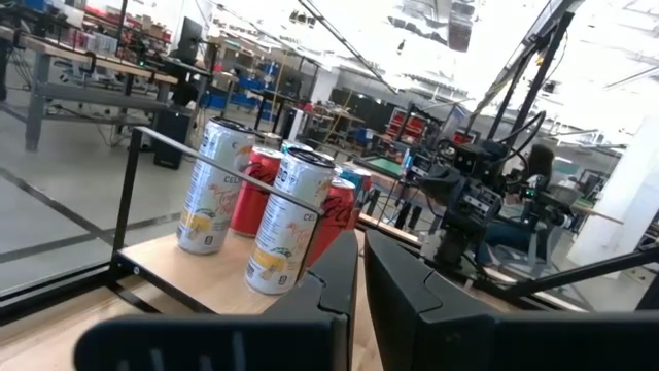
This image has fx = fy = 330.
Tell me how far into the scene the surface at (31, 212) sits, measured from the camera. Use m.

1.911

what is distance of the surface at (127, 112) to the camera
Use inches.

156.7

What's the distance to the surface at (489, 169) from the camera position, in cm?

61.9

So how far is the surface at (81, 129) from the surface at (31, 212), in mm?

2105

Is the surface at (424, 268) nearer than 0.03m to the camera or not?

no

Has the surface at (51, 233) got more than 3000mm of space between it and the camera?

no

